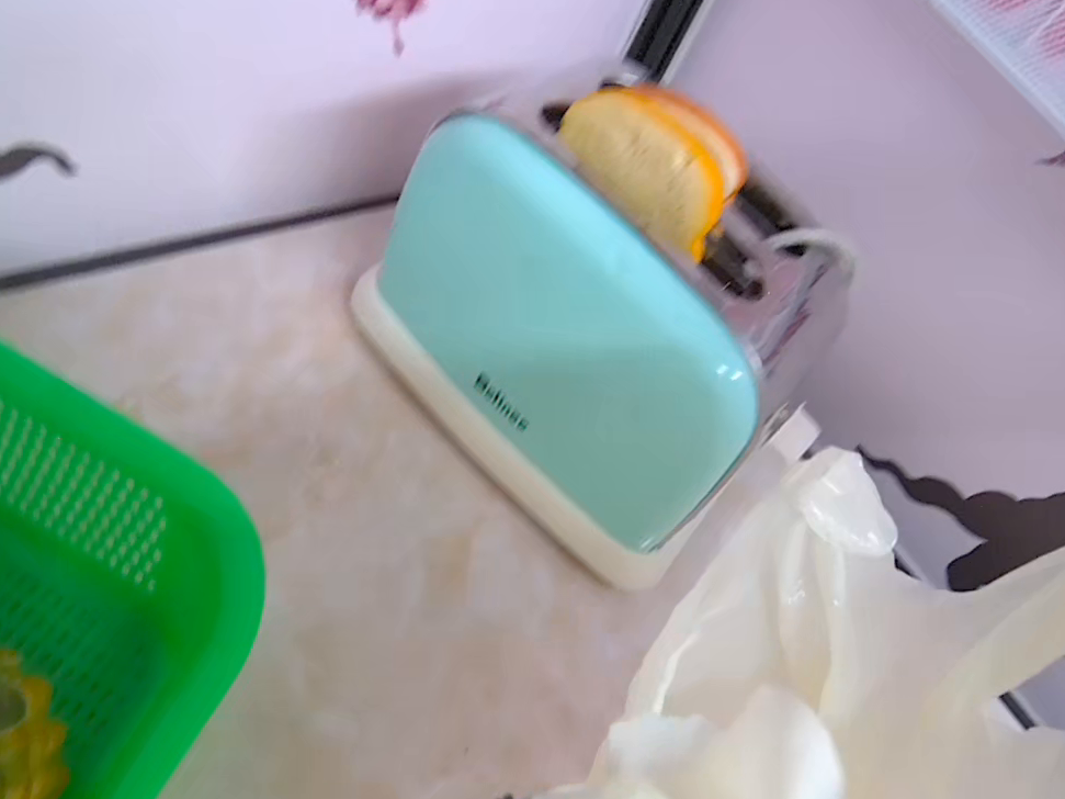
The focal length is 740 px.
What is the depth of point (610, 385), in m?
0.405
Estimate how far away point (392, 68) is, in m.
0.542
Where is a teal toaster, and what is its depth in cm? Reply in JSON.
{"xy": [604, 363], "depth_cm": 39.9}
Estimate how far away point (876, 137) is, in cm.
58.4
